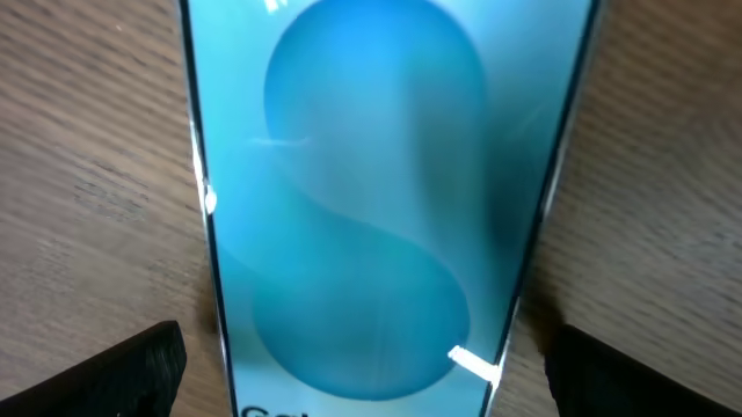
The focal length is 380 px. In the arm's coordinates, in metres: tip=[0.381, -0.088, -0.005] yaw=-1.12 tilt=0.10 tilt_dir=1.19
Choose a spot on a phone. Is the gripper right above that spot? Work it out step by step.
Phone: pixel (379, 105)
Spot straight below the gripper: (368, 342)
Error right in the picture ≈ 0.001 m
Error up in the picture ≈ 0.058 m
Picture right, in the arm's axes = (cos(yaw), sin(yaw)) = (cos(-1.12), sin(-1.12)) = (0.436, -0.900)
Picture up, in the arm's axes = (-sin(yaw), cos(yaw)) = (0.900, 0.436)
Move = error right × picture right + error up × picture up = 0.001 × (0.436, -0.900) + 0.058 × (0.900, 0.436) = (0.053, 0.024) m
Target = tip + move = (0.381, -0.088) + (0.053, 0.024) = (0.434, -0.064) m
Distance to move = √(0.053² + 0.024²) = 0.058 m
Lined up (within 0.02 m)? 0.058 ≥ 0.02, so no
